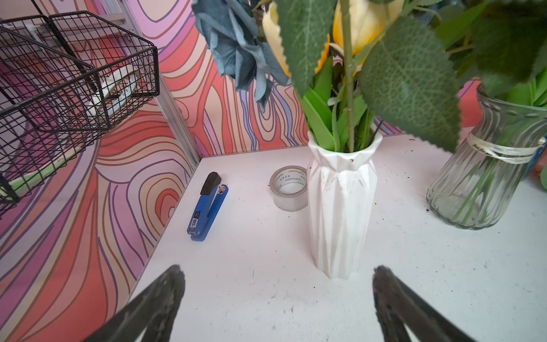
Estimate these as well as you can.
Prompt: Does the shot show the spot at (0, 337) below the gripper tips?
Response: Yes.

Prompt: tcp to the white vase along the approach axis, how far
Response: ~10.3 cm.

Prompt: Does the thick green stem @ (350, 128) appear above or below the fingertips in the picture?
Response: Above.

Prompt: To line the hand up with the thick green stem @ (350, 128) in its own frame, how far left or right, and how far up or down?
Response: 6.0 cm right / 4.6 cm up.

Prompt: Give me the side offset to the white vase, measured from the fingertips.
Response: 6.5 cm right.

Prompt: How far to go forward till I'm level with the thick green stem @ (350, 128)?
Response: ~8.5 cm.

